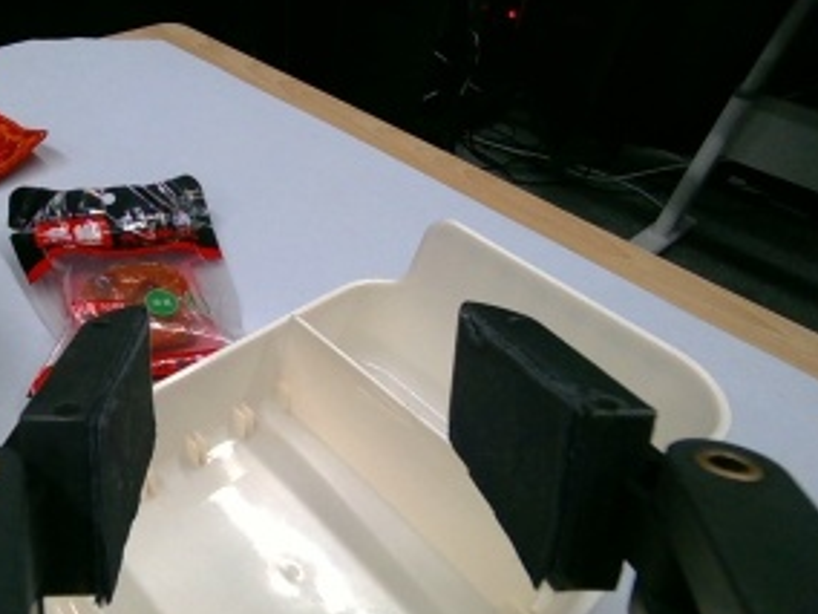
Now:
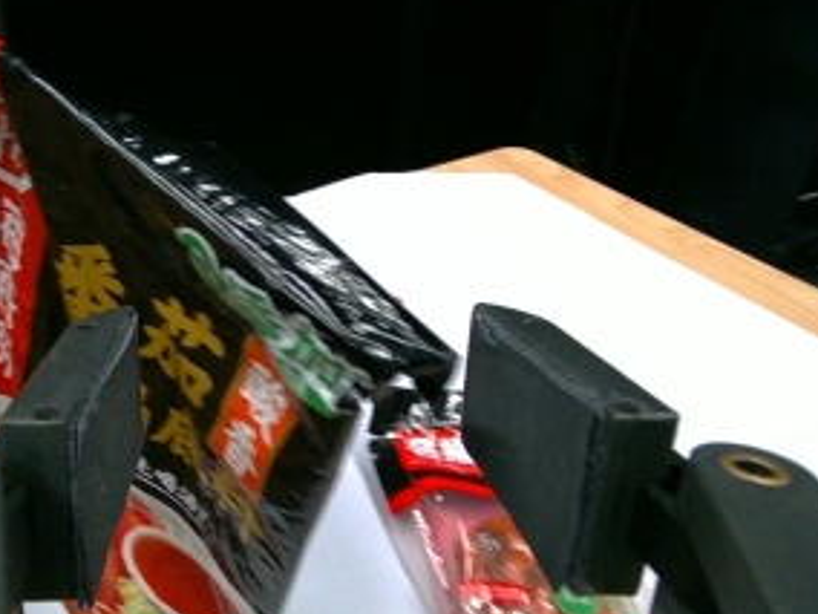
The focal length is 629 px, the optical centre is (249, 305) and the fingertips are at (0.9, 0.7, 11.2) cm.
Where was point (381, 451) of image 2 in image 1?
[22, 242]
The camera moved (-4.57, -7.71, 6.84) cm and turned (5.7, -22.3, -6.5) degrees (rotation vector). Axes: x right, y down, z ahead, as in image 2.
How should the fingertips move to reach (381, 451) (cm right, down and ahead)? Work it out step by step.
In image 1: (22, 242)
Lens distortion: small
With the camera's turn undone = (22, 242) rotated by (-5.7, 22.3, 6.5) degrees = (281, 297)
Parallax in y = 297 - 451 = -154 px
Pixels from centre = 297 - 305 = -8 px
Depth = (focal length * move down - pixels from centre * move ahead) / parallax = (629 * (-7.71) - (-8) * 6.84) / (-154) = (-4849.59 - (-54.72)) / (-154) = -4794.87 / (-154) = 31.1 cm
Right of the camera = (x - centre x) * depth / focal length = (381 - 249) * 31.1 / 629 = 6.5 cm
Down from the camera = (y - centre y) * depth / focal length = (451 - 305) * 31.1 / 629 = 7.2 cm
Offset = (right, down, depth) - fingertips = (6.5, 7.2, 31.1) - (0.9, 0.7, 11.2) = (5.6, 6.5, 19.9) cm
Between the fingers? no
